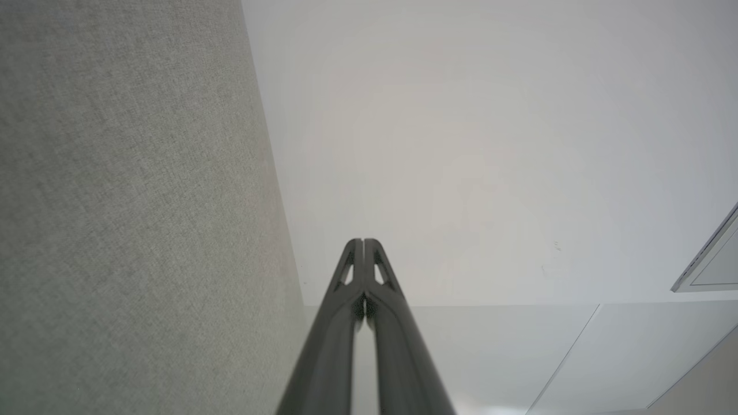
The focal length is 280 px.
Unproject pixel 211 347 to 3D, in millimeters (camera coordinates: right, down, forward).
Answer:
(-127, 122, 222)

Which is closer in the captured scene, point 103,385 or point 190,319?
point 103,385

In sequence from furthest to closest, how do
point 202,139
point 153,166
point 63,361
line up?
point 202,139 → point 153,166 → point 63,361

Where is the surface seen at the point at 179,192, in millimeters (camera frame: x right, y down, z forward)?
(-128, -3, 187)

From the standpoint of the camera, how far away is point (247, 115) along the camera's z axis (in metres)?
0.304

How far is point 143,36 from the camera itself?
162mm

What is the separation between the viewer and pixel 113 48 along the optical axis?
0.464ft

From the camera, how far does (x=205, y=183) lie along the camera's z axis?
217 mm

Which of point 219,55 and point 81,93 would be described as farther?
point 219,55

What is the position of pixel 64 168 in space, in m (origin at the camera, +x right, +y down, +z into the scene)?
(-0.134, -0.013, 0.118)

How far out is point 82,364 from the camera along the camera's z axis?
4.94 inches

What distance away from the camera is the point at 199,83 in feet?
0.709

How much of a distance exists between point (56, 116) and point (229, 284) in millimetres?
175

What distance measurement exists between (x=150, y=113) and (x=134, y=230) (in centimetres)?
7.0

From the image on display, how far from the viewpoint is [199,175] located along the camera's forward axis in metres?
0.210

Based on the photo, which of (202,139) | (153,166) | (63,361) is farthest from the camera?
(202,139)

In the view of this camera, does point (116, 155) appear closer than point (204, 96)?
Yes

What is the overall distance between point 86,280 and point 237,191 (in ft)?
0.487

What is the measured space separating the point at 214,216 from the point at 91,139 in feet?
0.353

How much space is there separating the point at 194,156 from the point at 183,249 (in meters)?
0.068

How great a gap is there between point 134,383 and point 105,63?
6.93 inches

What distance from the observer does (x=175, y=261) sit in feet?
0.598

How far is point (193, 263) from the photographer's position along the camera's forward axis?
20.0cm
